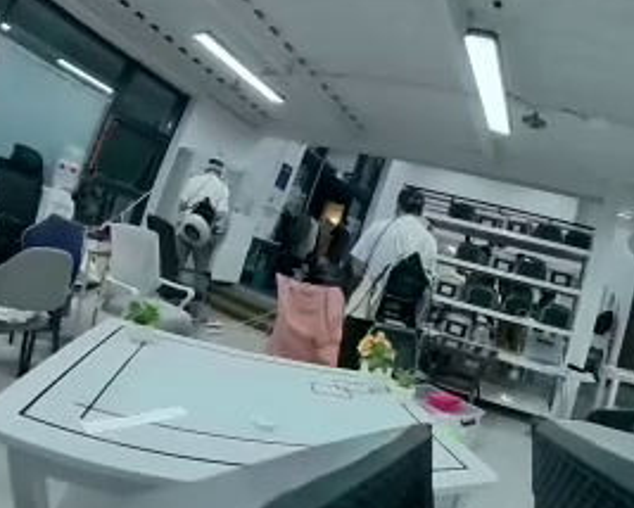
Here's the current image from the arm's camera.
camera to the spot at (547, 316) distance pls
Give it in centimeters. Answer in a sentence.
The spot at (547, 316) lies at roughly 310.5 cm from the camera.

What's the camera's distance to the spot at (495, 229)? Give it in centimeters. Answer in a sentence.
Seen from the camera, the spot at (495, 229) lies at a depth of 356.0 cm.

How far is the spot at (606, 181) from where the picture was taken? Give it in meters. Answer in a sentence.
Measured from the camera, the spot at (606, 181) is 3.157 m away.

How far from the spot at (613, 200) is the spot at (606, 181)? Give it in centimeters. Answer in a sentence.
Between the spot at (606, 181) and the spot at (613, 200), the distance is 25.9 cm.

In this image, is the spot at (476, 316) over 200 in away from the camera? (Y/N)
N

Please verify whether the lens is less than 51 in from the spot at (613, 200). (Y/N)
N

